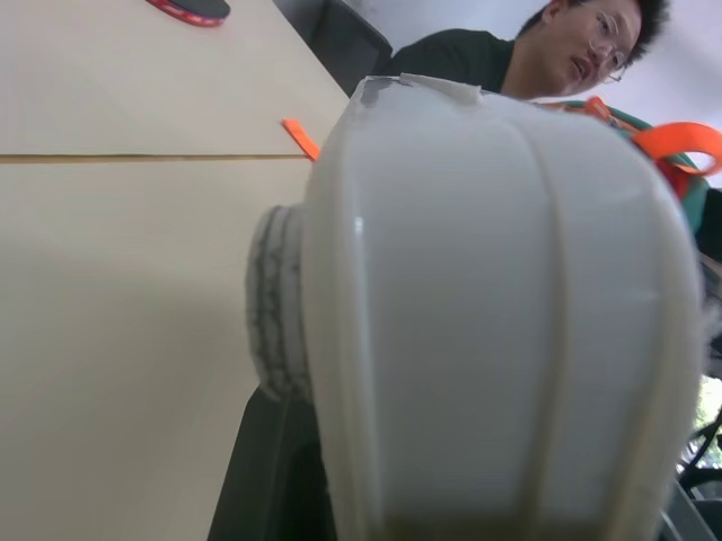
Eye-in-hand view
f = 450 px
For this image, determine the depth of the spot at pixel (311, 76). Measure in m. 0.482
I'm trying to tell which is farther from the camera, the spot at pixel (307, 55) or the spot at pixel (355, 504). spot at pixel (307, 55)
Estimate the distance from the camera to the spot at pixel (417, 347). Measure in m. 0.055
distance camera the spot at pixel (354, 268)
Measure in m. 0.055
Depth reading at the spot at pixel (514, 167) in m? 0.061
